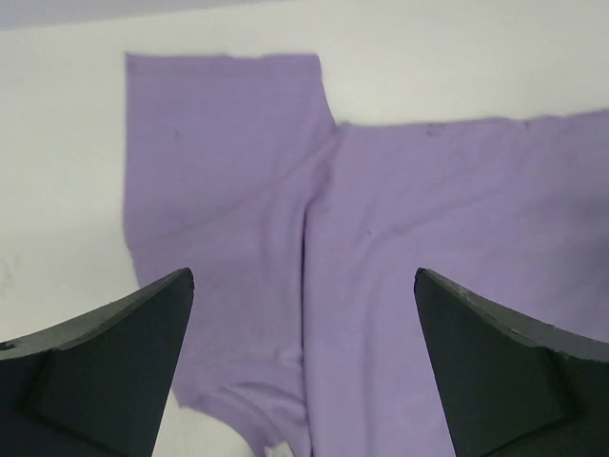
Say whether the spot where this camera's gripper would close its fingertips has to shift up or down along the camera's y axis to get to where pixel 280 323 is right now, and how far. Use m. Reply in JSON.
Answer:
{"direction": "down", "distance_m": 0.064}

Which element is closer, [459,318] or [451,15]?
[459,318]

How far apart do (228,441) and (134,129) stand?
291 millimetres

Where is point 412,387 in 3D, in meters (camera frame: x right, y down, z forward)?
(0.101, 0.140, 0.344)

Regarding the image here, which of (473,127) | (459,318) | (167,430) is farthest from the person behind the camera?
(473,127)

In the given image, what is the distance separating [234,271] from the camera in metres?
0.349

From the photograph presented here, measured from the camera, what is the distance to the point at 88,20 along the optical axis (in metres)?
0.351

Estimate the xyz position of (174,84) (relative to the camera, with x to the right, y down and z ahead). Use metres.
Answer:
(-0.121, -0.142, 0.355)

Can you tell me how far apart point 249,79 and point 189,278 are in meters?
0.275

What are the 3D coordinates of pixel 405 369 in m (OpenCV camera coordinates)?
(0.095, 0.125, 0.346)

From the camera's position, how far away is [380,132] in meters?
0.377

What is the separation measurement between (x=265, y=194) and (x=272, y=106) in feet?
0.287

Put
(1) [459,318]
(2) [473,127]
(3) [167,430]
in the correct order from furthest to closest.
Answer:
1. (2) [473,127]
2. (3) [167,430]
3. (1) [459,318]

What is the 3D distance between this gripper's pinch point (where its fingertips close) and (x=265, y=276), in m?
0.206

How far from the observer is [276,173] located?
1.175 ft

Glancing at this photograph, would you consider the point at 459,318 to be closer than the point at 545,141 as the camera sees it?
Yes

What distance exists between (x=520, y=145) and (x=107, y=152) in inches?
16.28

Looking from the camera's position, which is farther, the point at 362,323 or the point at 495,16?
the point at 495,16

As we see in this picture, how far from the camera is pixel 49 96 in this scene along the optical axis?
0.340 m

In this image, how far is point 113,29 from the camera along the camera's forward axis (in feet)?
1.160

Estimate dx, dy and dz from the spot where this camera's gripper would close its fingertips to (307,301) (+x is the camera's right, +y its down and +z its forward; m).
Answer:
(0.006, 0.045, 0.202)

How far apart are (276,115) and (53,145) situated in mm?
202

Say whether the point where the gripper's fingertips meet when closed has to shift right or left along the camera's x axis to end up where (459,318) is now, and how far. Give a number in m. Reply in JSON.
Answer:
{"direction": "right", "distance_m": 0.046}

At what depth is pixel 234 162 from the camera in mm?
354

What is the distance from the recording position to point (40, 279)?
0.322m

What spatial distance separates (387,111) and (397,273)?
0.534 feet

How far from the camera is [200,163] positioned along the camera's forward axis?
34.9 cm
